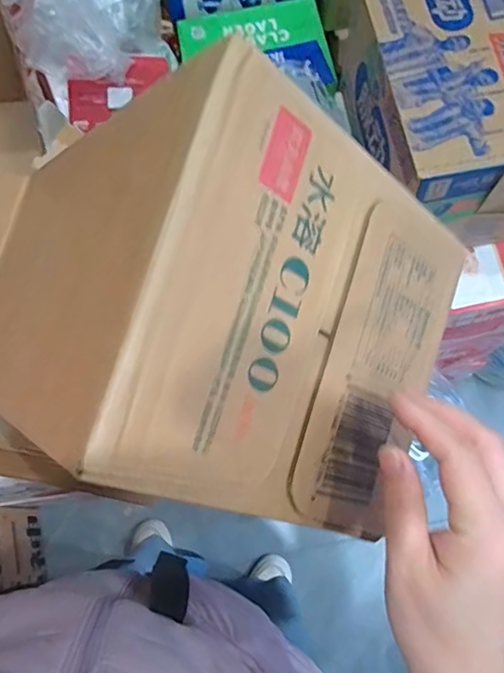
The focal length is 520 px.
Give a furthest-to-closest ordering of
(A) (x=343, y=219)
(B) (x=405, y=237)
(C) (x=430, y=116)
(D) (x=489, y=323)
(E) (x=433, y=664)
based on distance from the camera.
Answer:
(D) (x=489, y=323) > (C) (x=430, y=116) > (B) (x=405, y=237) > (A) (x=343, y=219) > (E) (x=433, y=664)

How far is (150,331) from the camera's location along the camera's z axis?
0.220 meters

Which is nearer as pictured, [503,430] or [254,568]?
[254,568]

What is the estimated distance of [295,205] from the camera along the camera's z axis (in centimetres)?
26.1

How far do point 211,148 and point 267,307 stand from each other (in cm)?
7.4

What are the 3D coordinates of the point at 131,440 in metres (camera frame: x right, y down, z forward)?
(-0.050, 0.044, 0.216)

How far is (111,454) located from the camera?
21.0 cm

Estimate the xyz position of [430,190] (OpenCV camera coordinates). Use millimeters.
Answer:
(237, -191, 717)

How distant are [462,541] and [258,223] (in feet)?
0.557

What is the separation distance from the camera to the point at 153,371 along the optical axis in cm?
22.2

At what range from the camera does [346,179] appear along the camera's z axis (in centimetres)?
28.0

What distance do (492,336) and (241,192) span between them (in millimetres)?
907

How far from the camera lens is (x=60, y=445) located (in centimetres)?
48.4

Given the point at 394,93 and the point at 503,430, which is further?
the point at 503,430

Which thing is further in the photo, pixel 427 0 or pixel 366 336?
pixel 427 0

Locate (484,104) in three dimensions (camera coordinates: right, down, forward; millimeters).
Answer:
(307, -302, 721)

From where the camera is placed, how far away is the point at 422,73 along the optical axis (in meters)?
0.740

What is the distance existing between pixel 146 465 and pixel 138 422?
0.063 feet

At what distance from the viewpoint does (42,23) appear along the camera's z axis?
2.705 feet

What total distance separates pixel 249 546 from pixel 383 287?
112.2cm

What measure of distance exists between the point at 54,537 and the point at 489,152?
121.7cm

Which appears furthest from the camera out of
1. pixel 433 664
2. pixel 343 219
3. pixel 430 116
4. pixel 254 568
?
pixel 254 568

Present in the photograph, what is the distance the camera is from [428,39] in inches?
29.79
